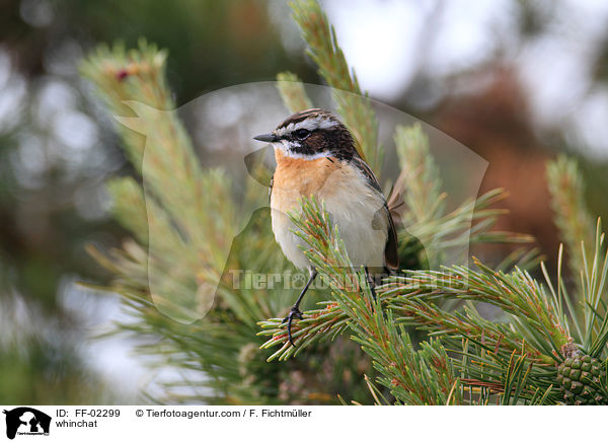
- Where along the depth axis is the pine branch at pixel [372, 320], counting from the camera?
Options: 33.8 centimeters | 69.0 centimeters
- 33.8 centimeters
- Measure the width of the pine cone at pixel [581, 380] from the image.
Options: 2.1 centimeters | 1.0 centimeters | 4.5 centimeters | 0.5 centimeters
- 2.1 centimeters
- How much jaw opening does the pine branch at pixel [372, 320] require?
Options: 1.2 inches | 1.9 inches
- 1.9 inches
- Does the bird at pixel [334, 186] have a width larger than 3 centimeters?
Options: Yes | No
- Yes
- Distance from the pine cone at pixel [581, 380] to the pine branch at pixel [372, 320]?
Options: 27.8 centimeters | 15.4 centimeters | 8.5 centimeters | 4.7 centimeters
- 8.5 centimeters
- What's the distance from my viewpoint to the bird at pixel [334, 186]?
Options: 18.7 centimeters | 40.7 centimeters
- 40.7 centimeters
